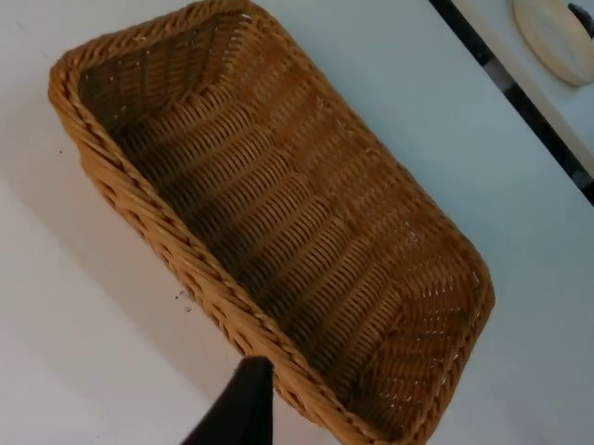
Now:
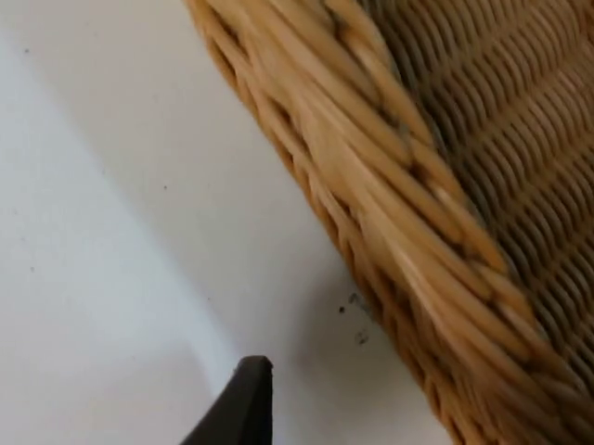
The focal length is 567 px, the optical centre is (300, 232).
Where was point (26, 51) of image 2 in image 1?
[32, 206]
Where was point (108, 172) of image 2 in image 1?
[69, 249]
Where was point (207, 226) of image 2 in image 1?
[115, 268]
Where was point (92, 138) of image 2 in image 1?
[62, 236]
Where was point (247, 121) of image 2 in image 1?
[129, 224]
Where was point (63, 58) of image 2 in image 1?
[47, 207]
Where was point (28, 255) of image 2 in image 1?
[40, 283]
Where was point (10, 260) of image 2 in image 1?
[33, 285]
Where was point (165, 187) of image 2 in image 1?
[94, 254]
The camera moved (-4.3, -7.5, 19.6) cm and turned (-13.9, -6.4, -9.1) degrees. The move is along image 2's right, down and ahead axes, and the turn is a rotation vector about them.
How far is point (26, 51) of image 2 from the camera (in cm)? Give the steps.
Same point in image 1: (32, 206)
Lens distortion: small
Without the rotation = (32, 206) rotated by (13.9, 6.4, 9.1) degrees = (113, 30)
Disparity in x = 113 − 26 = 87 px
Pixels from centre = 113 − 300 = -187 px
Depth = (focal length × move right − pixels from centre × move ahead) / disparity = (567 × (-4.3) − (-187) × 19.6) / 87 = (-2438.1 − (-3665.2)) / 87 = 1227.1 / 87 = 14.1 cm
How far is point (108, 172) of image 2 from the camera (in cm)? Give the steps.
Same point in image 1: (69, 249)
Lens distortion: small
Without the rotation = (69, 249) rotated by (13.9, 6.4, 9.1) degrees = (145, 80)
Disparity in y = 80 − 172 = -92 px
Pixels from centre = 80 − 232 = -152 px
Depth = (focal length × move down − pixels from centre × move ahead) / disparity = (567 × (-7.5) − (-152) × 19.6) / (-92) = (-4252.5 − (-2979.2)) / (-92) = -1273.3 / (-92) = 13.8 cm
